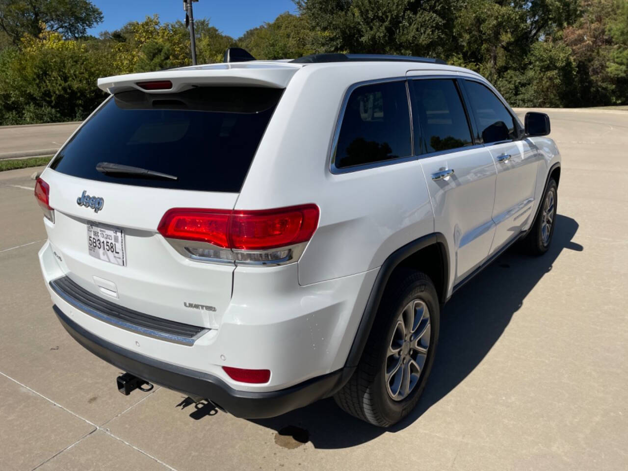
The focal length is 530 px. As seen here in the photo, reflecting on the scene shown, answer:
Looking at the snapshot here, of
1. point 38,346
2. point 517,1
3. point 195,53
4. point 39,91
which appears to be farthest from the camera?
point 517,1

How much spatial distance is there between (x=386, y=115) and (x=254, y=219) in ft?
3.73

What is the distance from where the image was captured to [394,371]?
2703 mm

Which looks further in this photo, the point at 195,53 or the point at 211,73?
the point at 195,53

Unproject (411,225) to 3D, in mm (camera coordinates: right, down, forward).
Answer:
(481, -47, 2607)

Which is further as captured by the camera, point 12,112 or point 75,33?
point 75,33

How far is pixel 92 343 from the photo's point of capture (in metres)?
2.50

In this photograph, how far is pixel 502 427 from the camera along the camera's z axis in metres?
2.78

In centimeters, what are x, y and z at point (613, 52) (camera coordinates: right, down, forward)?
(2209, -1350, 3922)

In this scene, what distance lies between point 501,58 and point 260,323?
4469cm

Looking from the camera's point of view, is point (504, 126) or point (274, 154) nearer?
point (274, 154)

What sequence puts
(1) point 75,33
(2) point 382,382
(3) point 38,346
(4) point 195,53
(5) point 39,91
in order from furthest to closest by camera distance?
1. (1) point 75,33
2. (5) point 39,91
3. (4) point 195,53
4. (3) point 38,346
5. (2) point 382,382

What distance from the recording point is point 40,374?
331 cm

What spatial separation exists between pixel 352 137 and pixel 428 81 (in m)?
1.04

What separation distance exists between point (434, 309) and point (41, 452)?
84.5 inches

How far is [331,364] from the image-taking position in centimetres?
225

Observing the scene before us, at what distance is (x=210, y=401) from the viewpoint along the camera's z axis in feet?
7.21

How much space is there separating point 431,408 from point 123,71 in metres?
34.2

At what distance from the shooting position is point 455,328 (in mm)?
3893

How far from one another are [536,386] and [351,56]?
2.17 metres

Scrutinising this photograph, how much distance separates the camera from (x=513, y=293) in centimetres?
453

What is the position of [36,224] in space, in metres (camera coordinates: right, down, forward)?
(-3.50, -0.13, 6.69)

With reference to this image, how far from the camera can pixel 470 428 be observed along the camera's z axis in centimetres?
278
